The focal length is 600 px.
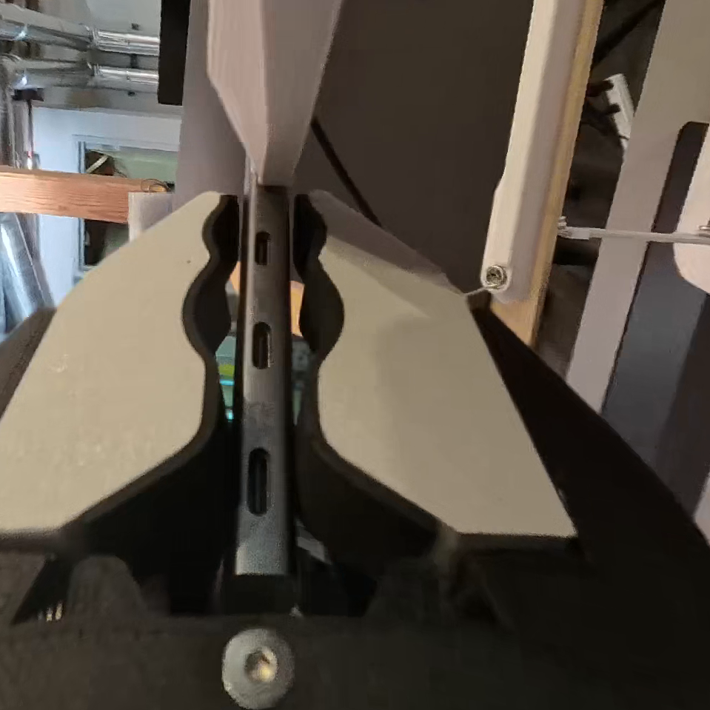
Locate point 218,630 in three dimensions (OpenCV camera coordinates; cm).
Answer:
(-1.2, 2.3, 5.5)

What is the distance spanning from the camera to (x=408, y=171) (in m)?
0.329

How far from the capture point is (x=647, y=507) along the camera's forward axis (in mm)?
75

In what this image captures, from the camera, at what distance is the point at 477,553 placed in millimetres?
68

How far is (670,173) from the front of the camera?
464 millimetres

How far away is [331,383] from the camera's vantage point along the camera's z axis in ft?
0.270

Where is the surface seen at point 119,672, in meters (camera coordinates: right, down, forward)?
(-0.020, 0.025, 0.051)

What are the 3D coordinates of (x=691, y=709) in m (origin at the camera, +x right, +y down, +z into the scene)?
(0.027, 0.028, 0.061)

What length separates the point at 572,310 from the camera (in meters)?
2.131

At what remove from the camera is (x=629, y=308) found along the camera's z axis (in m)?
0.514

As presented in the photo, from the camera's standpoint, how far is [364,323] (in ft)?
0.301

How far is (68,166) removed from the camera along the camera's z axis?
363.5 centimetres
